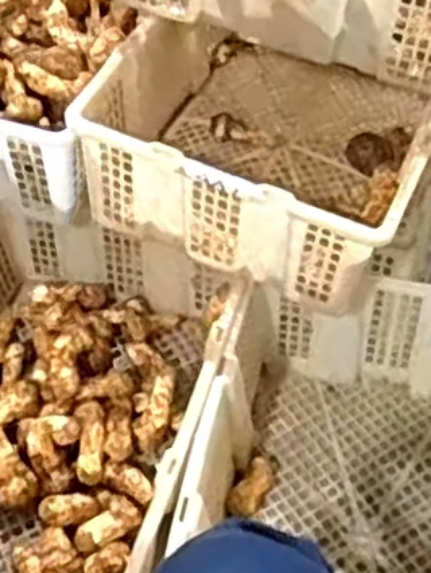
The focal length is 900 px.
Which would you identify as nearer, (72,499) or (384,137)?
(72,499)

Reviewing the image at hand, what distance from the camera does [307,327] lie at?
42.75 inches

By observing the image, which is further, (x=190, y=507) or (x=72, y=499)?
(x=72, y=499)

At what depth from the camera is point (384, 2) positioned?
906mm

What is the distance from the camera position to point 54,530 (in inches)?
37.46

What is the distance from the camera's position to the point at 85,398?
1035mm

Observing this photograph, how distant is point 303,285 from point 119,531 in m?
0.322

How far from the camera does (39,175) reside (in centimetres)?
98.8

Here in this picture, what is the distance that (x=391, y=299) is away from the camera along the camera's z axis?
1021 millimetres

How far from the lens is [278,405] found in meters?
1.094

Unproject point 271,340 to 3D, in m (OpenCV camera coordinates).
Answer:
(0.068, 0.066, 1.104)

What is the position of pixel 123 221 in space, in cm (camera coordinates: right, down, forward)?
(-10.3, -7.3, 100.1)

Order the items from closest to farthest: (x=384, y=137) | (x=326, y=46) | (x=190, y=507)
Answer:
1. (x=190, y=507)
2. (x=326, y=46)
3. (x=384, y=137)

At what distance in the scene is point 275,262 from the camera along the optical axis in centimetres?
94.7

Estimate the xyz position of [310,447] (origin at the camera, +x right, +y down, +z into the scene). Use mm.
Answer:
(109, 185, 1054)

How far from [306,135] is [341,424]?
1.206 ft

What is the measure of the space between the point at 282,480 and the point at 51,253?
411mm

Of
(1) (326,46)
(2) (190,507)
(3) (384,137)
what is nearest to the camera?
(2) (190,507)

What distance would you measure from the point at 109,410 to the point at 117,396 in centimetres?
2.6

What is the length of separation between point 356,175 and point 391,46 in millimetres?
182

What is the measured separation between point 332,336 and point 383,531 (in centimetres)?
22.8

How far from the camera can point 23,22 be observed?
3.654ft

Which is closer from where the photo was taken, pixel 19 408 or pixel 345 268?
pixel 345 268
